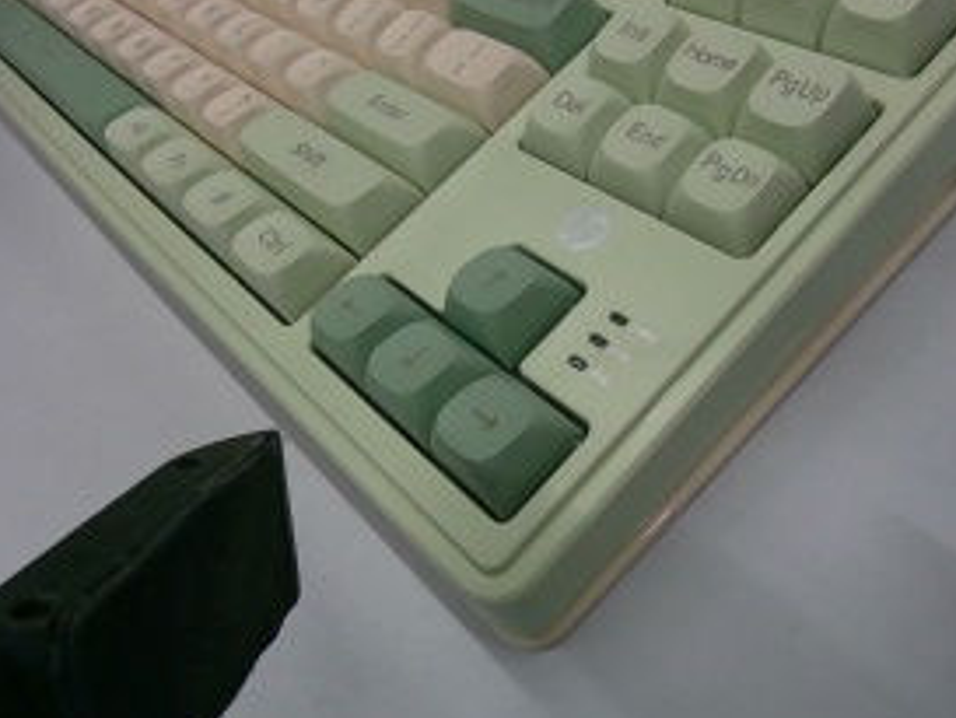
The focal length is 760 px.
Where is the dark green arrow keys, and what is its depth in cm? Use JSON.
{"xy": [446, 366], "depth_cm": 12.0}
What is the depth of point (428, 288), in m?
0.139
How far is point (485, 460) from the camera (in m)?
0.109
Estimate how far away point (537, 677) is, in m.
0.120
